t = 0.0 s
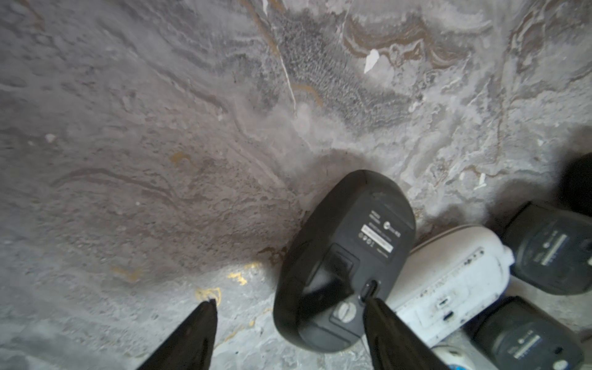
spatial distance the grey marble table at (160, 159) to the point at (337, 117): 3.7 inches.
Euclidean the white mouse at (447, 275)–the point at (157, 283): 6.6 inches.
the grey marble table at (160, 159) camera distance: 3.9 inches.
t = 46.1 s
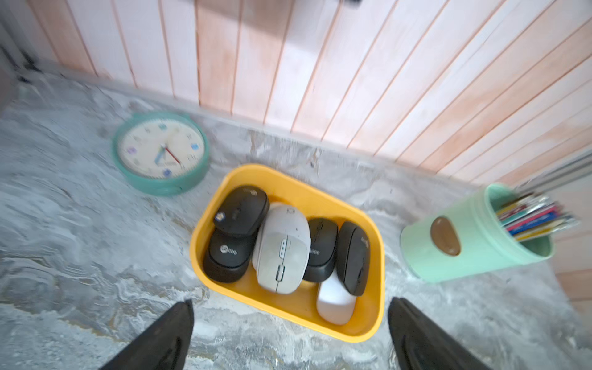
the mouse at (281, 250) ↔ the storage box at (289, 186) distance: 3.7 inches.
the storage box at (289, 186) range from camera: 12.1 inches.
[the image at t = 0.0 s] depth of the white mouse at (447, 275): 5.0 inches.
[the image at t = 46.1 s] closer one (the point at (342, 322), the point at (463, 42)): The point at (342, 322).
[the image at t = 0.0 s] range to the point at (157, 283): 4.3 inches.
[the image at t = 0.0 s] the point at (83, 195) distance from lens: 3.7 inches.
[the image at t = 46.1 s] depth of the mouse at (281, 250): 9.8 inches.
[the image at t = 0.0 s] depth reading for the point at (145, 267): 4.2 inches.
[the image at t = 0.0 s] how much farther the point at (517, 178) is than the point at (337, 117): 1.7 inches.
